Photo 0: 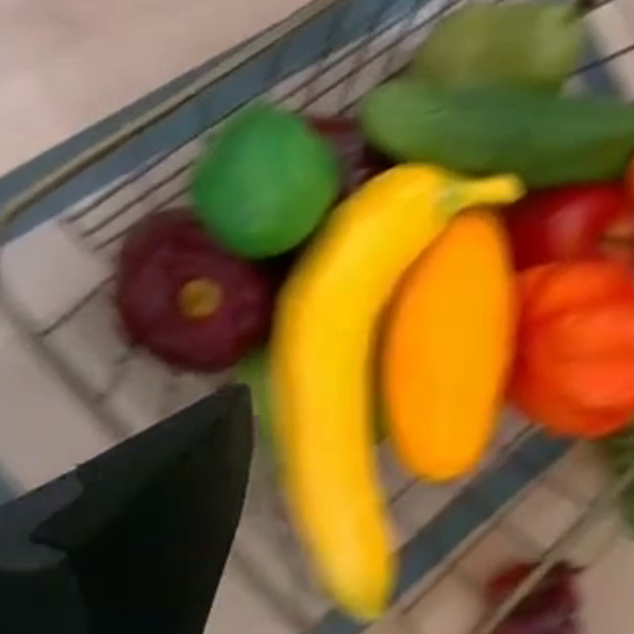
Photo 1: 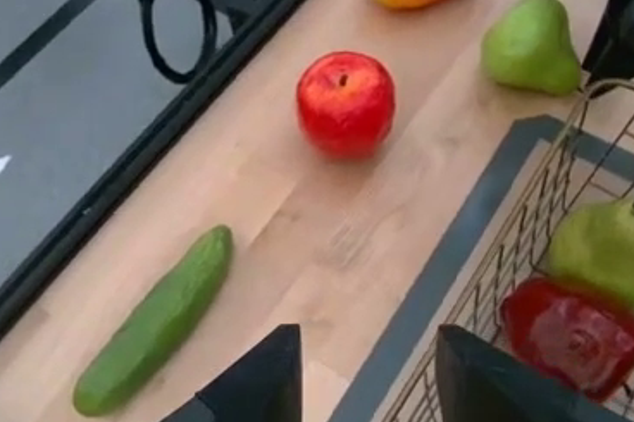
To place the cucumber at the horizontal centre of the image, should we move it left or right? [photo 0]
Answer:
Left
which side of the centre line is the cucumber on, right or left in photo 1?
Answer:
Left
